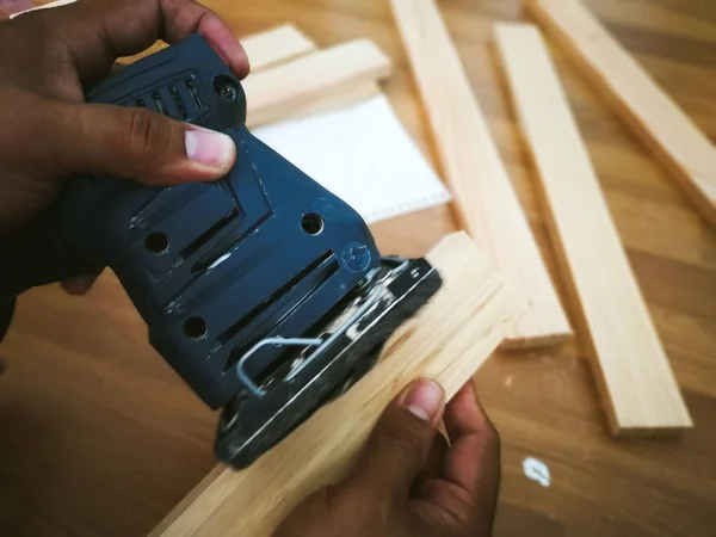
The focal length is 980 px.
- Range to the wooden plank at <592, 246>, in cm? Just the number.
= 69
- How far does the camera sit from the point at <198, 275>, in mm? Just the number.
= 477
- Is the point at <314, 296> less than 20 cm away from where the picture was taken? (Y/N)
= N
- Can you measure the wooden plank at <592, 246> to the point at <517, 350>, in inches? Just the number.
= 4
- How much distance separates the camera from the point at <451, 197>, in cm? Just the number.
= 73
